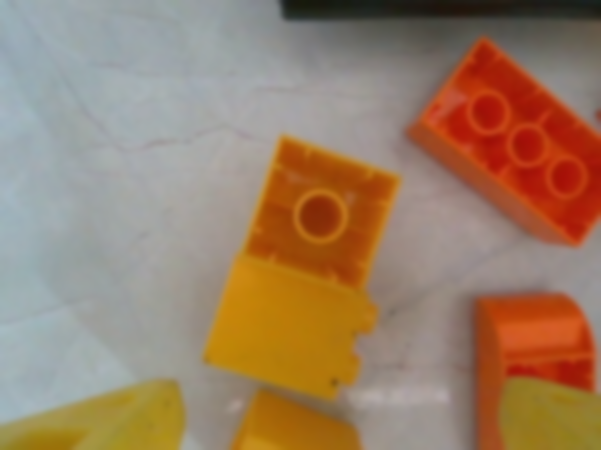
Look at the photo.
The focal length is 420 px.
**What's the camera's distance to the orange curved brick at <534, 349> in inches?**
5.2

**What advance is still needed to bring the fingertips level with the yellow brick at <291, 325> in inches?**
0.9

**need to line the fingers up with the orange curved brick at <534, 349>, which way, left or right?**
right

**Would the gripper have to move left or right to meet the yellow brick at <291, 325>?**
left

